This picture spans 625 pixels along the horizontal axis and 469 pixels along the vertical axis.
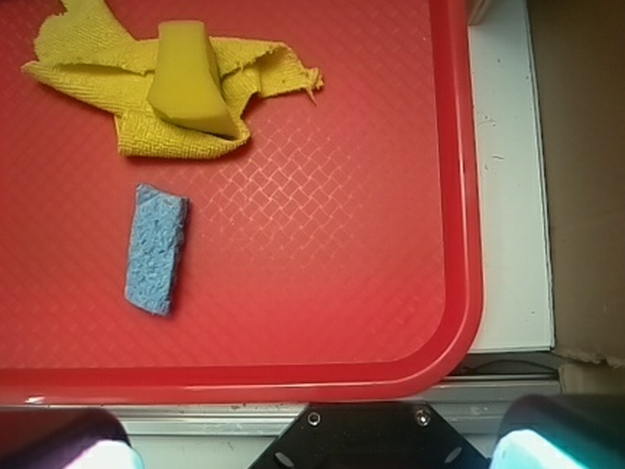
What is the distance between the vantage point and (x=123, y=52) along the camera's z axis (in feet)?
0.915

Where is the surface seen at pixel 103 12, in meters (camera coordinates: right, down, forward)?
(-0.126, -0.135, 0.285)

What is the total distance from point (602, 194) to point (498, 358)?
10.5 cm

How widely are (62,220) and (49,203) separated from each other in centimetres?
1.4

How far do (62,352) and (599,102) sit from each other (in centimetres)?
32.0

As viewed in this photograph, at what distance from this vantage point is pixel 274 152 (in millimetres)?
285

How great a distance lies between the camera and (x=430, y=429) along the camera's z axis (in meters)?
0.240

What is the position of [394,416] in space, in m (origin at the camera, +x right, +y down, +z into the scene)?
(0.043, 0.095, 0.244)

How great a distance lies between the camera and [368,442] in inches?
9.41

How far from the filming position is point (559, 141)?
0.271 metres

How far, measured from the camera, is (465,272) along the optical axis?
0.876 ft

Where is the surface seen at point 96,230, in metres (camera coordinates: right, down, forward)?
(-0.128, -0.003, 0.279)

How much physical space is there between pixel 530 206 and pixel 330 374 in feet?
0.504

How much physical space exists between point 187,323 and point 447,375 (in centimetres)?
15.4

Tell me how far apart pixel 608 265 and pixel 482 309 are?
0.219ft

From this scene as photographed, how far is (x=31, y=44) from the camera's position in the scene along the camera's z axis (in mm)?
294

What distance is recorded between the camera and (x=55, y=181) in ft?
0.929

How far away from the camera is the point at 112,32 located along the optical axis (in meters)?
0.282
